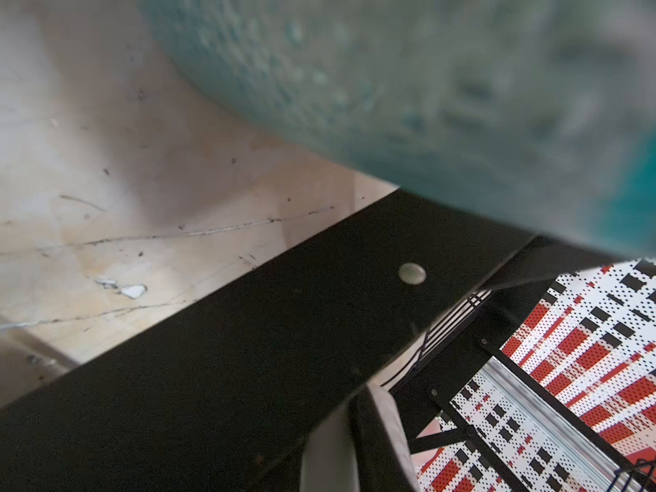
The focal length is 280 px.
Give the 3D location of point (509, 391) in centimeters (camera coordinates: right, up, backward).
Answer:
(44.4, -33.3, -68.0)

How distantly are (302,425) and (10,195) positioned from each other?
0.088 m

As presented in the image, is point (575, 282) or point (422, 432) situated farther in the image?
point (575, 282)

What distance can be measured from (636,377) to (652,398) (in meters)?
0.032

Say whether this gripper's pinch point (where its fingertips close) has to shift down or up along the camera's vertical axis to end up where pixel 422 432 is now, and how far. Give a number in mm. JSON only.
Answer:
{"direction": "down", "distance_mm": 143}

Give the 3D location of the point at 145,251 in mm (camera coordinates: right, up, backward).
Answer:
(-63, -2, -95)

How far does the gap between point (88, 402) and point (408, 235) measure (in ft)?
0.333

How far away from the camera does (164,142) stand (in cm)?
8.1

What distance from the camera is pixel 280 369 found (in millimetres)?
71

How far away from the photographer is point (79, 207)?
3.04 inches

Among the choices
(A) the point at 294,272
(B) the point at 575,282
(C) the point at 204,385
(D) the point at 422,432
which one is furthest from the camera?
(B) the point at 575,282

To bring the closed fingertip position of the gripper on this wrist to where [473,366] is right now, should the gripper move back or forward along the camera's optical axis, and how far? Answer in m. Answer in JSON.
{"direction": "forward", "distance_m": 0.247}

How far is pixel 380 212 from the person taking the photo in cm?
10.9

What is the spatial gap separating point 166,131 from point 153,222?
0.029 meters

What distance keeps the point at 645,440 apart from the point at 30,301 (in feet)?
2.639

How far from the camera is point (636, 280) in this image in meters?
0.407

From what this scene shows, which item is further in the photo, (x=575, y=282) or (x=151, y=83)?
(x=575, y=282)

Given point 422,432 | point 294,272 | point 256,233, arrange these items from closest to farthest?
point 294,272, point 256,233, point 422,432

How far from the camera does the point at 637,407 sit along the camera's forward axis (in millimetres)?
469

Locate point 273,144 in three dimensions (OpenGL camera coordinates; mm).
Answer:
(-20, 35, -101)

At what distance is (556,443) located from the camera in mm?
603

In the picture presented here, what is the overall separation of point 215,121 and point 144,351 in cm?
6.6

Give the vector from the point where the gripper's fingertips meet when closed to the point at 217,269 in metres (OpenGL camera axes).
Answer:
(-0.046, 0.040, -0.022)

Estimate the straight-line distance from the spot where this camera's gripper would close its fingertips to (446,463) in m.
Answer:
0.689

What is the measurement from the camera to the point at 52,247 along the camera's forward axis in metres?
0.079

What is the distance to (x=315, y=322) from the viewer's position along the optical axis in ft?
0.259

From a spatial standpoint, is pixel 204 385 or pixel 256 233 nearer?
pixel 204 385
